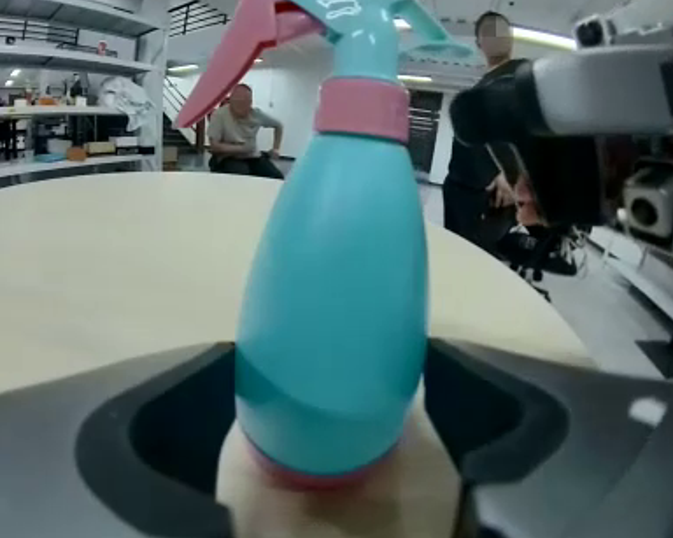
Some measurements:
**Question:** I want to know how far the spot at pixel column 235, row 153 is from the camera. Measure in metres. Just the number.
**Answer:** 2.03

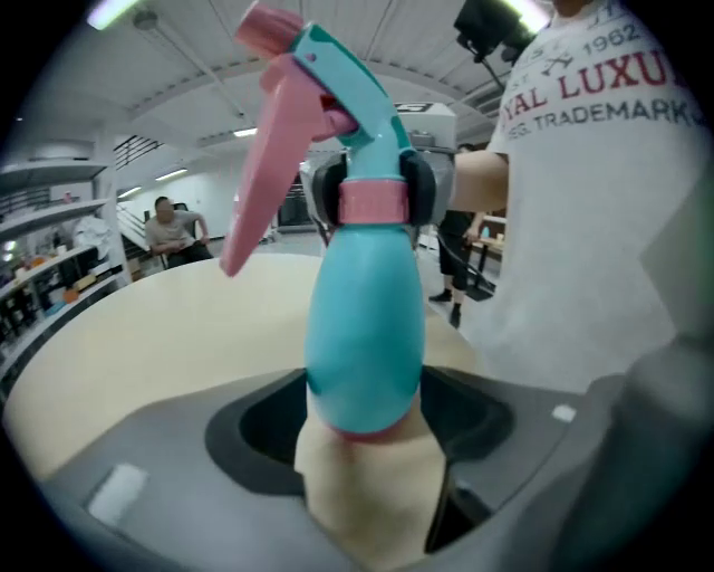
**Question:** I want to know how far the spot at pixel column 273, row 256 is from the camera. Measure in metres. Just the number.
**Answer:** 0.53

